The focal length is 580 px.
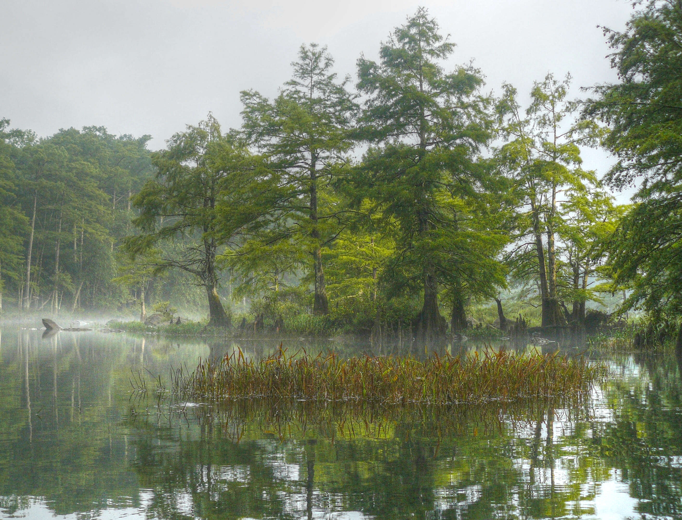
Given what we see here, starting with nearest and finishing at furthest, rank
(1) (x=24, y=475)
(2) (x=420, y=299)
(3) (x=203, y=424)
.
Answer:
1. (1) (x=24, y=475)
2. (3) (x=203, y=424)
3. (2) (x=420, y=299)

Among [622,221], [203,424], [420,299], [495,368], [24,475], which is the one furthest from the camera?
[420,299]

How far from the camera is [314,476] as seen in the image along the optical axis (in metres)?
4.29

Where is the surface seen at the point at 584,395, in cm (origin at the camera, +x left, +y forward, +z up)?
(-362, 862, -201)

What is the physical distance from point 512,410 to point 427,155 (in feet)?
52.2

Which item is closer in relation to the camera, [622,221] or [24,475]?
[24,475]

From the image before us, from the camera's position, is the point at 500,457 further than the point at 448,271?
No

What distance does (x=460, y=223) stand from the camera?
27266 mm

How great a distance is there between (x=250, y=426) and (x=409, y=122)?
1958cm

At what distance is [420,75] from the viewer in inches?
979

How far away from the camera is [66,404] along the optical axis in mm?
7738

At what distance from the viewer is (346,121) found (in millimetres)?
29047

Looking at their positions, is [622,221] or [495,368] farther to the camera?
[622,221]

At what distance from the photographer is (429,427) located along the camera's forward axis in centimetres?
618

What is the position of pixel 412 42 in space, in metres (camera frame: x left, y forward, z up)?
(-3.12, 25.33, 9.51)

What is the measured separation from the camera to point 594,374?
1017 centimetres

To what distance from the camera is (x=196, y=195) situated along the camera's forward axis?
1256 inches

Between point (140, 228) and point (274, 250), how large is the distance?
52.7 feet

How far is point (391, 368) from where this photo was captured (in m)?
8.14

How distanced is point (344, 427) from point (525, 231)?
77.8 feet

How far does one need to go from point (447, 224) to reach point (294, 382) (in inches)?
660

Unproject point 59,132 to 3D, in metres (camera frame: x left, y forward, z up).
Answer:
(35.61, 73.19, 16.08)

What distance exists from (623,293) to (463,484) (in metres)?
29.0
